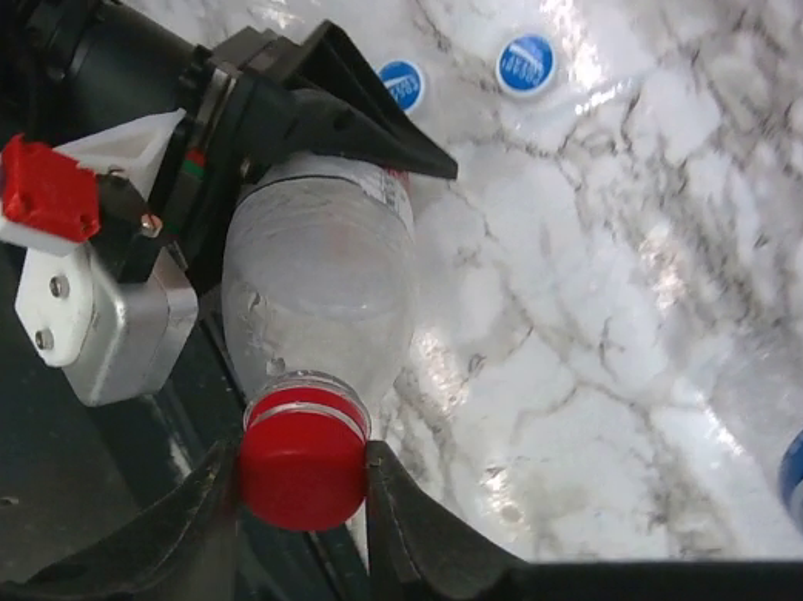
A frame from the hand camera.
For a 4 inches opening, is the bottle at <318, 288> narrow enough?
Yes.
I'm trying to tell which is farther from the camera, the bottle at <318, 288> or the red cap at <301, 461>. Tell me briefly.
That's the bottle.
